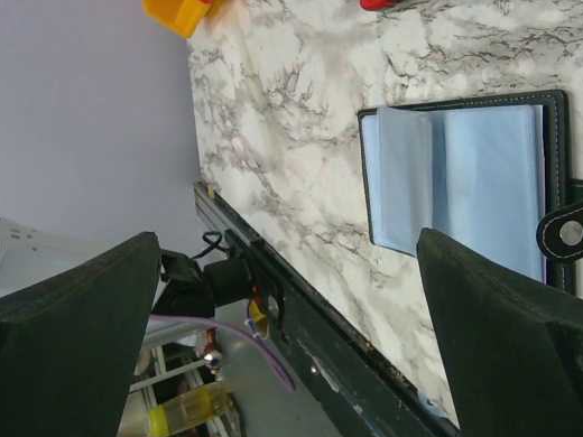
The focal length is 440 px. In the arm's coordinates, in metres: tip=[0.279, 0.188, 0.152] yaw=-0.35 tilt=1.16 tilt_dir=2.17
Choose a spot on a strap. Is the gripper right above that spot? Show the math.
Strap: pixel (570, 233)
Going straight down, the gripper lands at: (532, 180)
Gap right in the picture ≈ 0.030 m
Gap up in the picture ≈ -0.012 m
Picture right, in the arm's axes = (cos(yaw), sin(yaw)) = (cos(-0.35), sin(-0.35)) = (0.939, -0.343)
Picture up, in the arm's axes = (-sin(yaw), cos(yaw)) = (0.343, 0.939)
Move = gap right × picture right + gap up × picture up = 0.030 × (0.939, -0.343) + (-0.012) × (0.343, 0.939) = (0.024, -0.022) m
Goal = tip + move = (0.279, 0.188) + (0.024, -0.022) = (0.303, 0.166) m
Length of the move = √(0.024² + (-0.022)²) = 0.033 m
Lined up (within 0.02 m)? 0.033 ≥ 0.02, so no
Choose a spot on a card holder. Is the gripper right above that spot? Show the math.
Card holder: pixel (502, 195)
Going straight down, the gripper lands at: (532, 180)
Gap right in the picture ≈ -0.015 m
Gap up in the picture ≈ -0.013 m
Picture right, in the arm's axes = (cos(yaw), sin(yaw)) = (cos(-0.35), sin(-0.35)) = (0.939, -0.343)
Picture up, in the arm's axes = (-sin(yaw), cos(yaw)) = (0.343, 0.939)
Move = gap right × picture right + gap up × picture up = -0.015 × (0.939, -0.343) + (-0.013) × (0.343, 0.939) = (-0.019, -0.007) m
Goal = tip + move = (0.279, 0.188) + (-0.019, -0.007) = (0.260, 0.181) m
Length of the move = √((-0.019)² + (-0.007)²) = 0.02025 m
Lined up (within 0.02 m)? 0.02025 ≥ 0.02, so no
